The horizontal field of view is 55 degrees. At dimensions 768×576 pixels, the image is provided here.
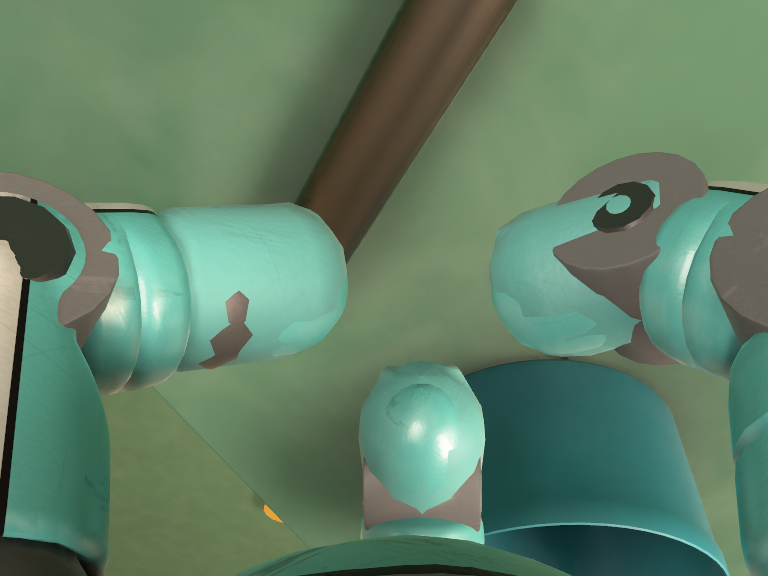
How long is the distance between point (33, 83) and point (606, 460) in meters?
0.179

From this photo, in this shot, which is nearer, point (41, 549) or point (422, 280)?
point (41, 549)

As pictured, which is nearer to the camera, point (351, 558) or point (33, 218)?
point (351, 558)

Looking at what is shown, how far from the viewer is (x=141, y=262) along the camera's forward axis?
3.31 inches

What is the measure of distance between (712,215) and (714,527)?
10.44 inches

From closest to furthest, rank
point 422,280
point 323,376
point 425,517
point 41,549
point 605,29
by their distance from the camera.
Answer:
point 41,549, point 425,517, point 605,29, point 422,280, point 323,376

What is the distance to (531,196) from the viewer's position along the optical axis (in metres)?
0.192

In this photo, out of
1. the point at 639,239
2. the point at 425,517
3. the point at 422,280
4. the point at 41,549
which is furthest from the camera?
the point at 422,280

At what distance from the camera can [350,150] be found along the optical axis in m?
0.163

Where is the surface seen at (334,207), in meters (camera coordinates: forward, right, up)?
(0.172, -0.012, 0.019)

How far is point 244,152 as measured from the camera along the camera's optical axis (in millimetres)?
185

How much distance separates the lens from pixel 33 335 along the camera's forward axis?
7.0cm

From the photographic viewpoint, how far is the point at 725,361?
8.3cm

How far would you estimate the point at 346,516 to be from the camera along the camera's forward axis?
1.013 feet

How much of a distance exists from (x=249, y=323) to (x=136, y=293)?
0.016 metres

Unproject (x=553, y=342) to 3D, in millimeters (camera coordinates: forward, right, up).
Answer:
(101, 23, -8)

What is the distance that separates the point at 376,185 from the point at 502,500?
9.5cm

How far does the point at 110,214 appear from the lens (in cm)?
8.7

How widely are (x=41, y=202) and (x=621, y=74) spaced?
13.2 cm

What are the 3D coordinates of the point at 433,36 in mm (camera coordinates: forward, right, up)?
(143, 10, 49)

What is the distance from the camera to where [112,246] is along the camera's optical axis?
83 millimetres

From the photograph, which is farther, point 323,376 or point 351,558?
point 323,376

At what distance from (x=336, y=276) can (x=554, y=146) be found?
99 millimetres
